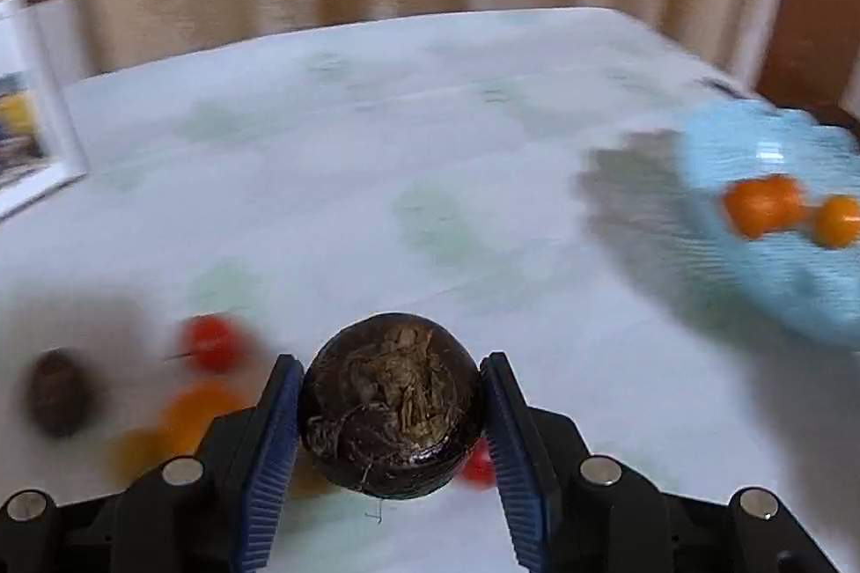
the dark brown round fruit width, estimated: 3.8 cm.
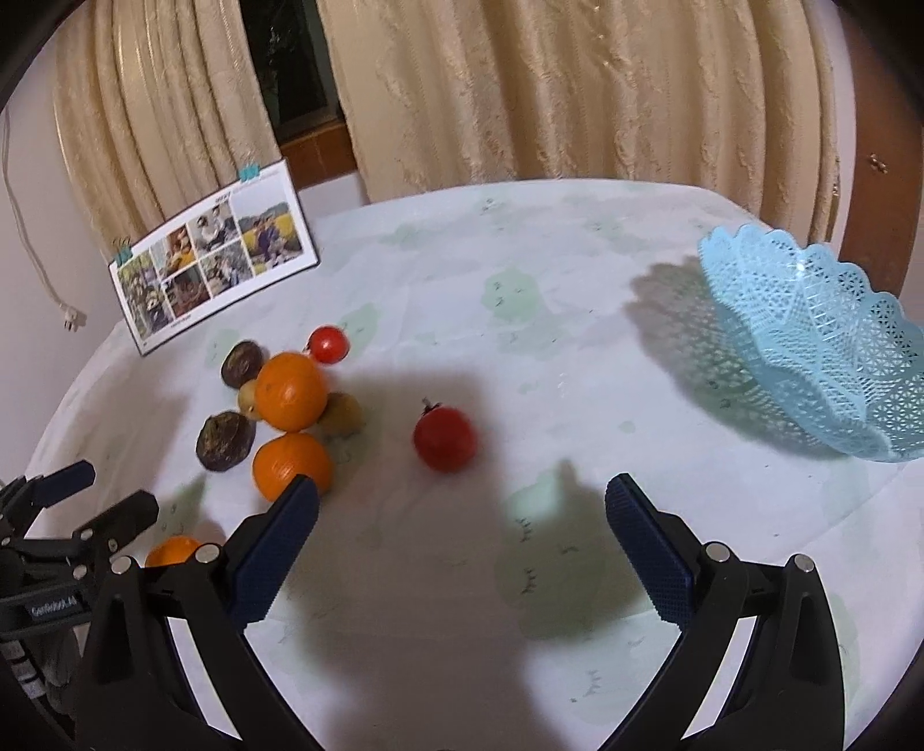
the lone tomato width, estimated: 2.9 cm.
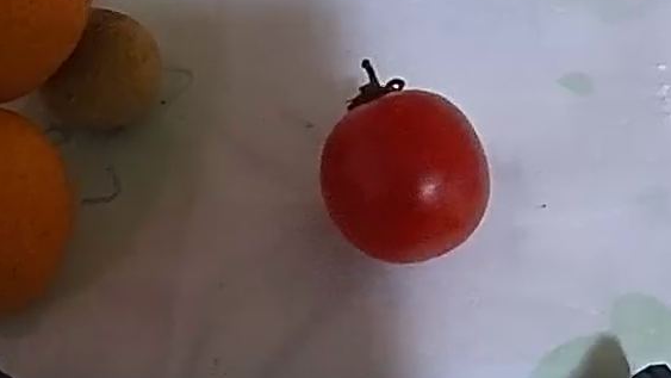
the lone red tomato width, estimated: 2.8 cm.
